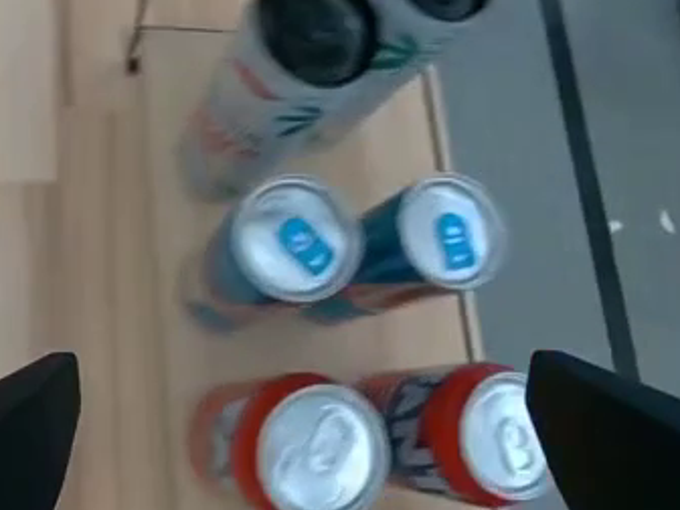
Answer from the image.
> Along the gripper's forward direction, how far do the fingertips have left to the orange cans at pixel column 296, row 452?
4.7 in
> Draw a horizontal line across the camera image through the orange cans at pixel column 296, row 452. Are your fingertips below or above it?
above
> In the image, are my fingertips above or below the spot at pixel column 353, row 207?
below
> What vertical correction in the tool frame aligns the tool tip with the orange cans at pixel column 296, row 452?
down 4.1 in
